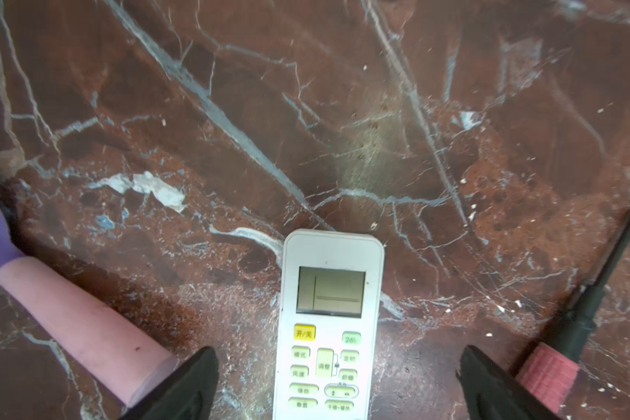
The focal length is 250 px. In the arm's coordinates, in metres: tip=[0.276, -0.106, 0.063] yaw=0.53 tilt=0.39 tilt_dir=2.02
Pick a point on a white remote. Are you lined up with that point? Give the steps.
White remote: at (333, 264)
Going straight down, the gripper lands at: (333, 307)
Offset right in the picture ≈ 0.000 m
Offset up in the picture ≈ 0.024 m
Picture right, in the arm's axes = (cos(yaw), sin(yaw)) = (cos(0.53), sin(0.53)) = (0.863, 0.506)
Picture up, in the arm's axes = (-sin(yaw), cos(yaw)) = (-0.506, 0.863)
Move = offset right × picture right + offset up × picture up = 0.000 × (0.863, 0.506) + 0.024 × (-0.506, 0.863) = (-0.012, 0.021) m
Target = tip + move = (0.276, -0.106) + (-0.012, 0.021) = (0.264, -0.085) m
Length of the move = √((-0.012)² + 0.021²) = 0.024 m
Lined up (within 0.02 m)? 0.024 ≥ 0.02, so no
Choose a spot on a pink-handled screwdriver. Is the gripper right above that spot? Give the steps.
Pink-handled screwdriver: at (549, 370)
Going straight down, the gripper lands at: (333, 307)
Offset right in the picture ≈ 0.123 m
Offset up in the picture ≈ -0.033 m
Picture right, in the arm's axes = (cos(yaw), sin(yaw)) = (cos(0.53), sin(0.53)) = (0.863, 0.506)
Picture up, in the arm's axes = (-sin(yaw), cos(yaw)) = (-0.506, 0.863)
Move = offset right × picture right + offset up × picture up = 0.123 × (0.863, 0.506) + (-0.033) × (-0.506, 0.863) = (0.123, 0.034) m
Target = tip + move = (0.276, -0.106) + (0.123, 0.034) = (0.399, -0.072) m
Length of the move = √(0.123² + 0.034²) = 0.128 m
Lined up (within 0.02 m)? 0.128 ≥ 0.02, so no
